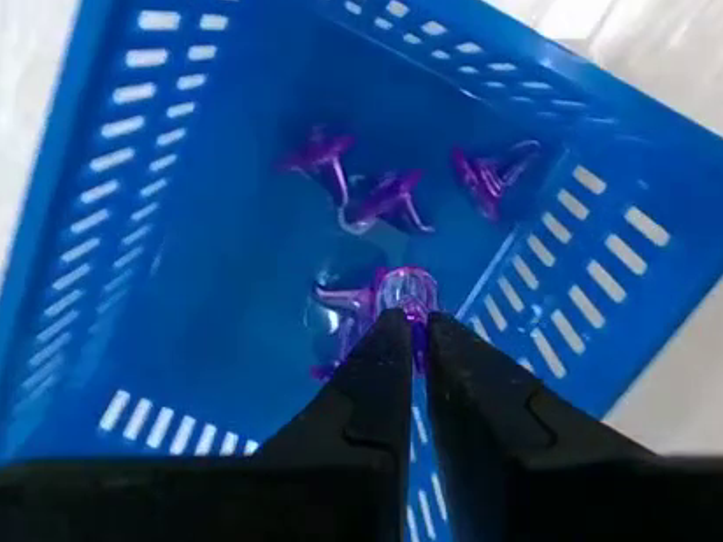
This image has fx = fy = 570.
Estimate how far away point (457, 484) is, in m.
0.080
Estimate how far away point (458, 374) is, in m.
0.078
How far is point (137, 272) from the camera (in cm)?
15.2
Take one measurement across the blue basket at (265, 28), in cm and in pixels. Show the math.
True span ≈ 10.8 cm
Edges: (27, 201), (703, 129)
Apparent span = √((703 - 27)² + (201 - 129)²) = 680 px
